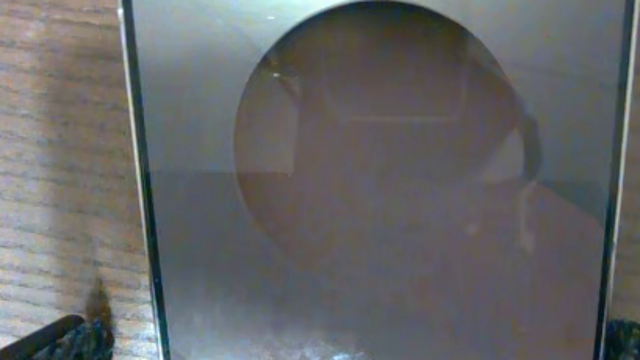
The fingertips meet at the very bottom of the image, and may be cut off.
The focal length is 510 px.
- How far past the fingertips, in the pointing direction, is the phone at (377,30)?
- Approximately 1.4 cm.
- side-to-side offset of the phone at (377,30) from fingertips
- 0.5 cm right.
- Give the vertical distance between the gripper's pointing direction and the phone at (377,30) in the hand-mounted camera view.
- 5.6 cm up.
